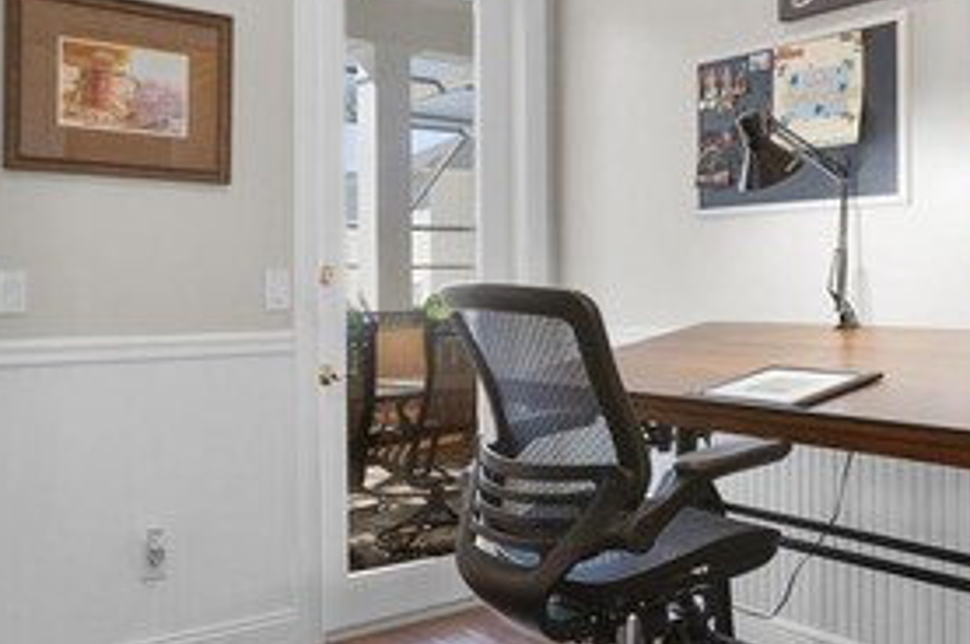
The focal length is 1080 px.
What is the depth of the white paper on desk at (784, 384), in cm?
214.8
